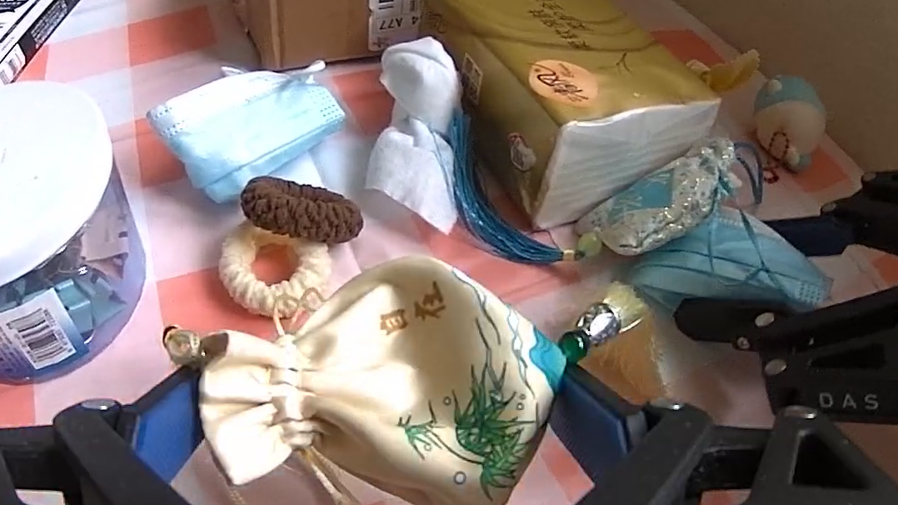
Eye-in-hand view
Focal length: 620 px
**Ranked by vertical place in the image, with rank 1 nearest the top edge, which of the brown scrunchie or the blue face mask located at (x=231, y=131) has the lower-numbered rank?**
the blue face mask

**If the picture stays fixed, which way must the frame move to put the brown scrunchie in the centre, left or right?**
left

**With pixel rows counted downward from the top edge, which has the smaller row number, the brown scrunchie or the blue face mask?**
the blue face mask

